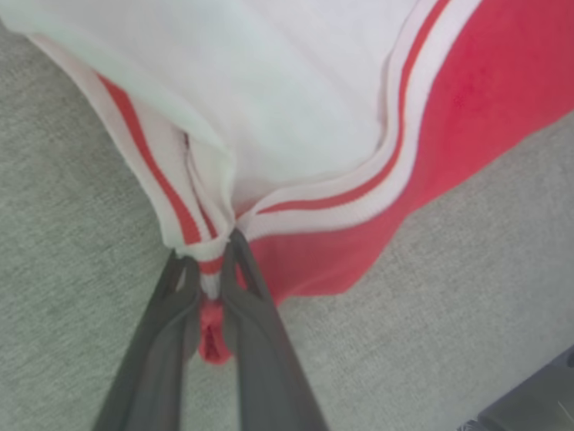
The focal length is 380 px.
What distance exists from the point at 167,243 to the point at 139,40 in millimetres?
55

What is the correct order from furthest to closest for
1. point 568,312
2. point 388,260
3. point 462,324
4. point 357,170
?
point 568,312
point 462,324
point 388,260
point 357,170

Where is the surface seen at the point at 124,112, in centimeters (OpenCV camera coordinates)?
(-4.3, -2.8, 9.5)

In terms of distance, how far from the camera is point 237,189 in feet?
0.359

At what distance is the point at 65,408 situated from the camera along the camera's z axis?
0.112m

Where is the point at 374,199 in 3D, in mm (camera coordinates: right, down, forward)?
(26, -5, 119)

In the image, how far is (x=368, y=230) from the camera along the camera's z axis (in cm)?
12.4

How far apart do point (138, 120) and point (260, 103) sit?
34mm

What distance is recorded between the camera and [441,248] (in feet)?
0.475

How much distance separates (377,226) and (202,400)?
0.084 metres

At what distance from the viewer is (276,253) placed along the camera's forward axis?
0.118 metres

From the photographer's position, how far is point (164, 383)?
0.196 ft

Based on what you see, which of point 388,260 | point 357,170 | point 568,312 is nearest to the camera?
point 357,170

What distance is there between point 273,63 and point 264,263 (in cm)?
5.8

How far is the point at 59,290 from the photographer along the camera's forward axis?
0.103 metres

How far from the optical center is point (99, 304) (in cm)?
10.8

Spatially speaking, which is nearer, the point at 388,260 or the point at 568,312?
the point at 388,260

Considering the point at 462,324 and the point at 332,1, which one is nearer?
the point at 332,1

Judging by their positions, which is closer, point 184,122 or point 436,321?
point 184,122

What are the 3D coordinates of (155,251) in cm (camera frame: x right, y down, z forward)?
(-4.0, 1.1, 11.0)

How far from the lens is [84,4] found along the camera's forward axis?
0.088 m

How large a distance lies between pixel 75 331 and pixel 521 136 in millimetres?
161

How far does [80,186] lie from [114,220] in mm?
14
